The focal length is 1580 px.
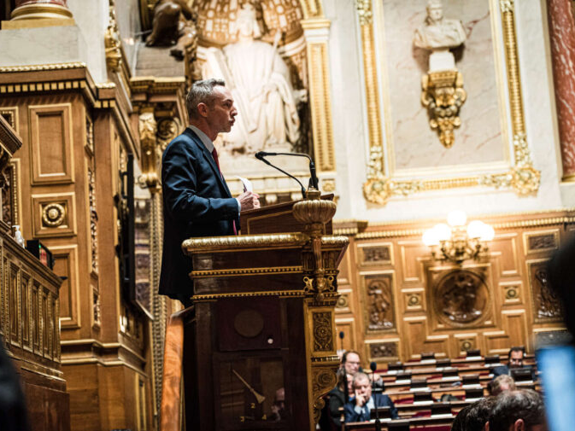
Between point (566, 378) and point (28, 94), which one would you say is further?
point (28, 94)

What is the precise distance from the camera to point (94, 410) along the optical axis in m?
11.4

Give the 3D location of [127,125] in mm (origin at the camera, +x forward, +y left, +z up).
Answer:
(14255, 1443, 810)

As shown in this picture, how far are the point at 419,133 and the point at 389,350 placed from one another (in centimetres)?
337

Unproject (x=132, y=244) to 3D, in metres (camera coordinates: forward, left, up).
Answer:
(13.03, 1.28, -0.24)

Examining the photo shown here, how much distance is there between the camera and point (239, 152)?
23.4m

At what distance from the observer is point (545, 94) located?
22837 mm

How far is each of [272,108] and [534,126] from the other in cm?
384

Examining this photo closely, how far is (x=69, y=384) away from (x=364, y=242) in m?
11.4

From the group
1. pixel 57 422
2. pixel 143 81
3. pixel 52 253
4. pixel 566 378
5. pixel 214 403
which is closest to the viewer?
pixel 566 378

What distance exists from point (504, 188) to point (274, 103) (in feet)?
11.9

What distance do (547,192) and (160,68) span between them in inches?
323

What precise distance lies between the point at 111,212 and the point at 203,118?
6089mm

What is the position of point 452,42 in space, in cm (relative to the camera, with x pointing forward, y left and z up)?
(2316, -242, 254)

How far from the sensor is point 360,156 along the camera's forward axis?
2305 centimetres

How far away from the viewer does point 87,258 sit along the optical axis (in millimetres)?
11564

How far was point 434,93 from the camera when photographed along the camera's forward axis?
76.2 ft

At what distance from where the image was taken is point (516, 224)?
2223 cm

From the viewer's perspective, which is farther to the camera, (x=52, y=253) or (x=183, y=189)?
(x=52, y=253)

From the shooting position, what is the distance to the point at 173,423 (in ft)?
19.2

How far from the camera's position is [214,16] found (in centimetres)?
2371

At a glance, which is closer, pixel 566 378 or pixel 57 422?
pixel 566 378

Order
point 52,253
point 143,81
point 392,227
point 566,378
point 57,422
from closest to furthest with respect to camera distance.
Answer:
point 566,378 → point 57,422 → point 52,253 → point 143,81 → point 392,227
